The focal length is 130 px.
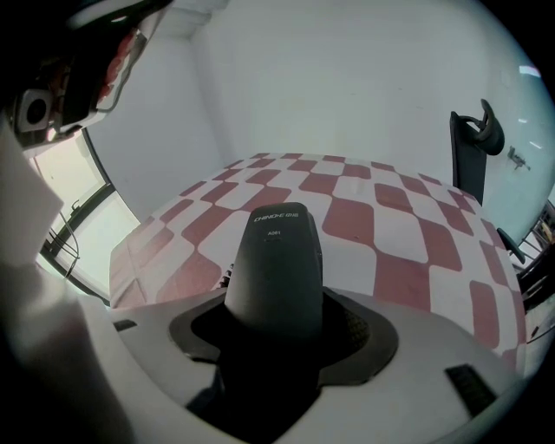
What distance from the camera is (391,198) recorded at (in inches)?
7.17

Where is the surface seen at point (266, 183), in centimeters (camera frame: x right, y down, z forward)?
(-2.6, -8.4, 27.7)

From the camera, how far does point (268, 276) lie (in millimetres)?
84

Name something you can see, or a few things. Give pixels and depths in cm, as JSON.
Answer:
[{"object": "black handset", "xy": [276, 261], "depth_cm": 9.1}]

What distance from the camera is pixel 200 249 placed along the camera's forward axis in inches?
6.40

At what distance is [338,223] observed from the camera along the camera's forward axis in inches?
6.31

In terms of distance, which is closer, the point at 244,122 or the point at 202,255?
the point at 202,255

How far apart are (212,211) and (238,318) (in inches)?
8.05

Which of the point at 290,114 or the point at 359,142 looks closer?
the point at 359,142

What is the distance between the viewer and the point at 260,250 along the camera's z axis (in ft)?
0.317

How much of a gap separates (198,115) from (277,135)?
0.449m

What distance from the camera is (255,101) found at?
0.374m

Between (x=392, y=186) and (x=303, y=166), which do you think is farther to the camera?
(x=303, y=166)

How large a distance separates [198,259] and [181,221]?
12.2cm

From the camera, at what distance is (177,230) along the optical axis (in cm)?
20.4

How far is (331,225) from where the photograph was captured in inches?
6.25

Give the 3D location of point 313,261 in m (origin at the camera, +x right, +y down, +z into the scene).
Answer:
(0.025, 0.028, 0.089)

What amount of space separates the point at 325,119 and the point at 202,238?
1.430 ft
